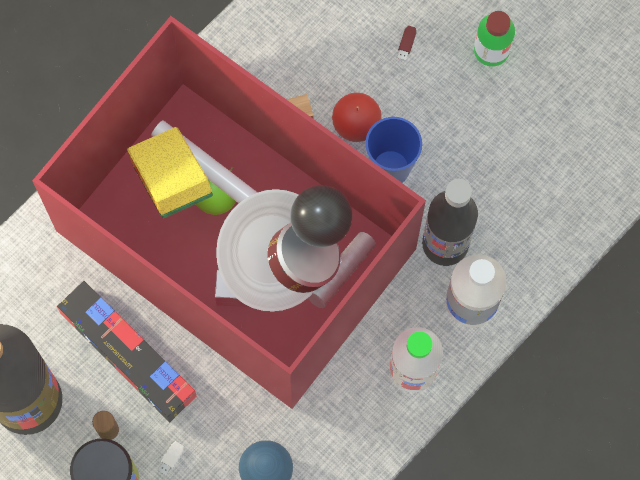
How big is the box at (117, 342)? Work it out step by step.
Real size ≈ 20.3 cm
Edge pixels: (69, 294), (183, 408)
Size in pixels = √((183 − 69)² + (408 − 294)²) = 161 px
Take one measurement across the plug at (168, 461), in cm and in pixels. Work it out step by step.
Real size ≈ 4.0 cm
Edge pixels: (161, 472), (180, 444)
Size in pixels = √((180 − 161)² + (472 − 444)²) = 34 px
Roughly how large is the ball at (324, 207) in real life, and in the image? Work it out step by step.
Real size ≈ 7.2 cm
Edge pixels: (307, 243), (334, 188)
Size in pixels = √((334 − 307)² + (243 − 188)²) = 61 px
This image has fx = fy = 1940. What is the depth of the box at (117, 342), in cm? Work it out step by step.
Depth = focal length × real size ÷ size in pixels = 1940 × 20.3 ÷ 161 = 244.6 cm
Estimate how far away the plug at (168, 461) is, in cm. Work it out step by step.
Depth = focal length × real size ÷ size in pixels = 1940 × 4.0 ÷ 34 = 228.2 cm
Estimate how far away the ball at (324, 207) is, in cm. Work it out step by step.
Depth = focal length × real size ÷ size in pixels = 1940 × 7.2 ÷ 61 = 229.0 cm
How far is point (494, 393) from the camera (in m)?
3.127
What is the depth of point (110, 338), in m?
2.401
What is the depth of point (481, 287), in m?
2.322
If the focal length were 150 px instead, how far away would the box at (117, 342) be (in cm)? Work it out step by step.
Depth = focal length × real size ÷ size in pixels = 150 × 20.3 ÷ 161 = 18.9 cm
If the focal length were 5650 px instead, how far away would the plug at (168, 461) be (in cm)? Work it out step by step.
Depth = focal length × real size ÷ size in pixels = 5650 × 4.0 ÷ 34 = 664.7 cm
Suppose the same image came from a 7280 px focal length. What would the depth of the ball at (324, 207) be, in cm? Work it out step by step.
Depth = focal length × real size ÷ size in pixels = 7280 × 7.2 ÷ 61 = 859.3 cm
